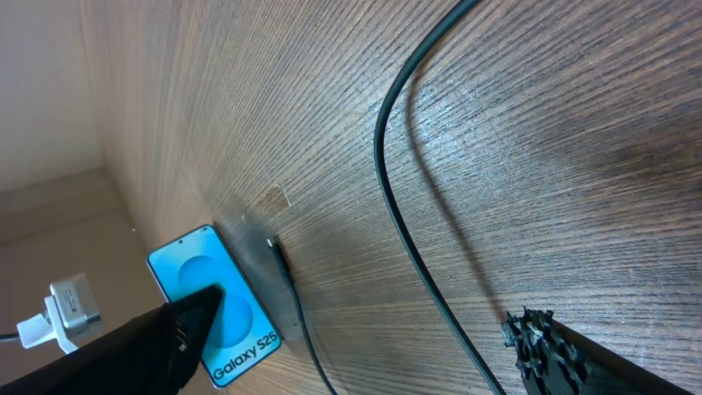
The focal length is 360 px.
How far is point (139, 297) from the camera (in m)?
0.851
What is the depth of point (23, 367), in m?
0.712
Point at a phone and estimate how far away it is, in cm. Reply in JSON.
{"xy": [191, 263], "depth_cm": 33.7}
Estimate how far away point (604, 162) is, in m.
0.095
